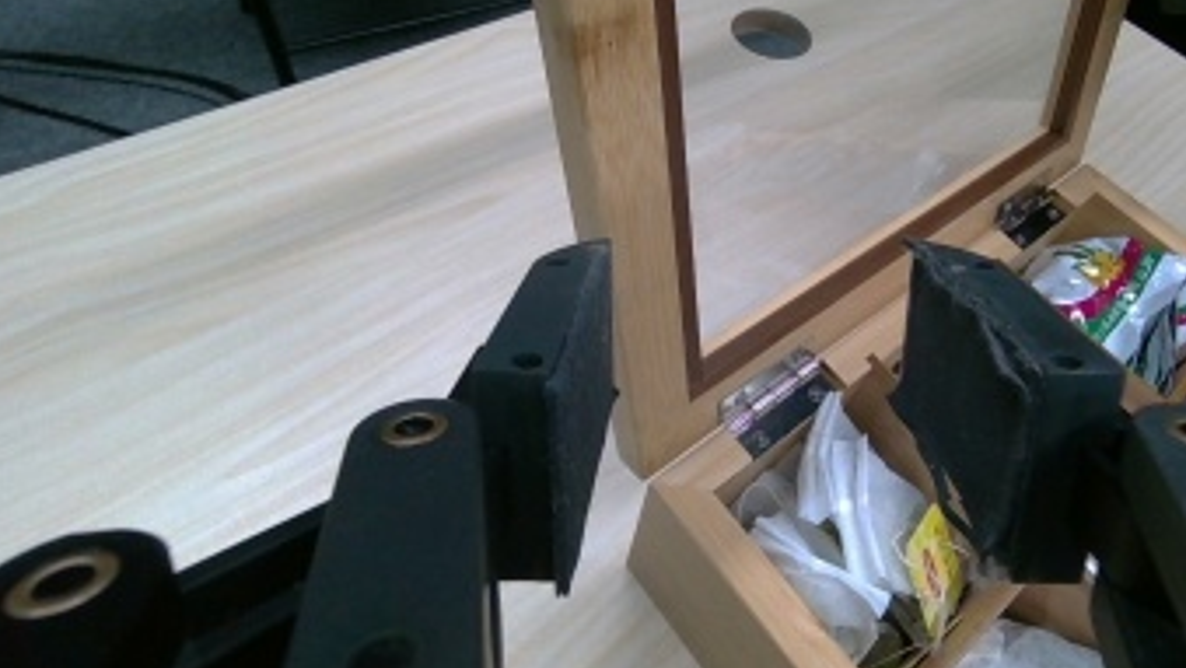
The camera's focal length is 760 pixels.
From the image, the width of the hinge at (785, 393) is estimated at 1.8 centimetres.
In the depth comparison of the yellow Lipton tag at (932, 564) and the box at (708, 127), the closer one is the box.
